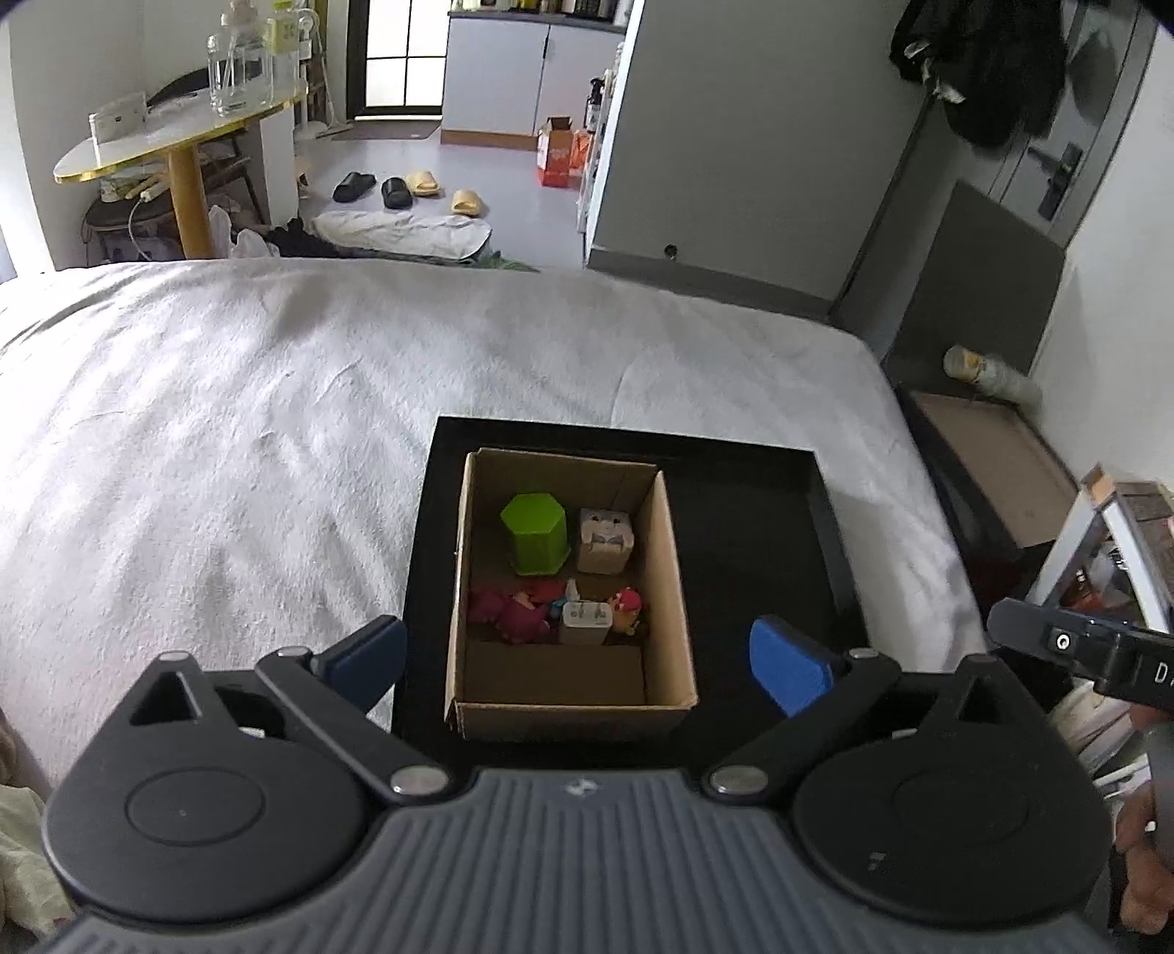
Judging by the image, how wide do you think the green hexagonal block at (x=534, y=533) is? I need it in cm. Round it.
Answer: 5 cm.
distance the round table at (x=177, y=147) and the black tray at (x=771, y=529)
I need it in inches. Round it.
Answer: 42 in.
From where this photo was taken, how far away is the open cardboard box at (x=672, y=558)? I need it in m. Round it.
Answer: 0.40 m.
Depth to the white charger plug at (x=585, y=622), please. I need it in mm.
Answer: 412 mm.
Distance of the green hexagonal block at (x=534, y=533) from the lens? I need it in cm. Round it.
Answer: 44 cm.
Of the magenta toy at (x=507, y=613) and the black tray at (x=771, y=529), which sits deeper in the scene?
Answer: The black tray.
